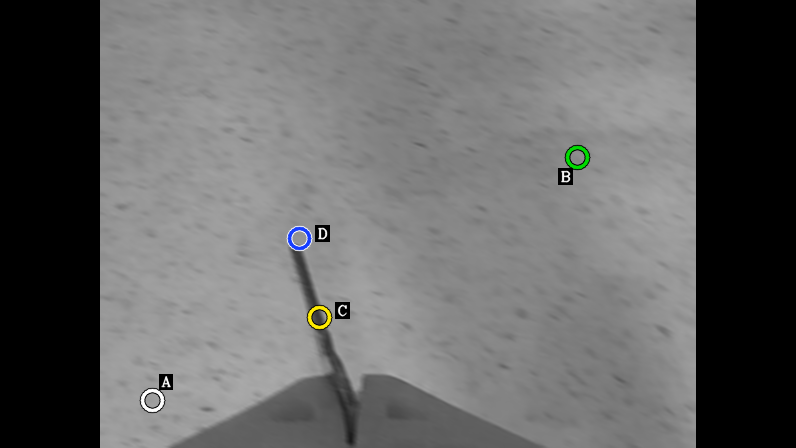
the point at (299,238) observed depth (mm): 295
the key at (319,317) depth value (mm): 286
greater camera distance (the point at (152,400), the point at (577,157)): point at (152,400)
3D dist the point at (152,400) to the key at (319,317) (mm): 96
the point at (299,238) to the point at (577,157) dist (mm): 124
